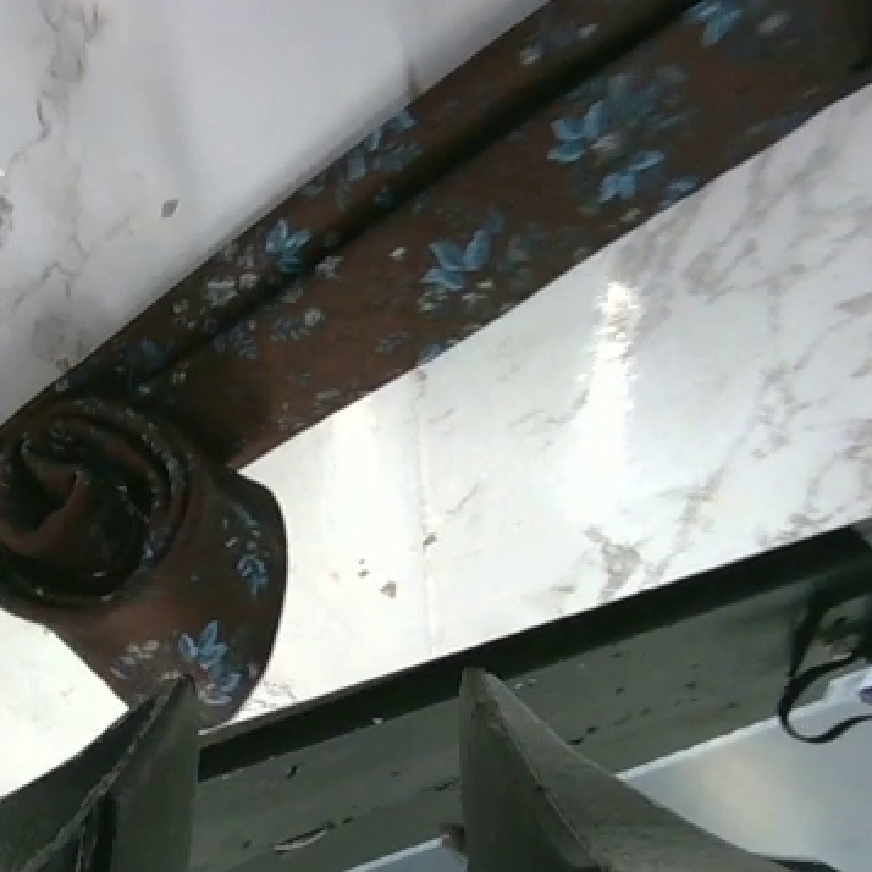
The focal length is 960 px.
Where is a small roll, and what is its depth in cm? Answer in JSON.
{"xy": [116, 538], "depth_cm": 18.4}
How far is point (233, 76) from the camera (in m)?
0.175
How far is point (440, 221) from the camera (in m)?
0.196
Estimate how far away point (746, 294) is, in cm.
25.6
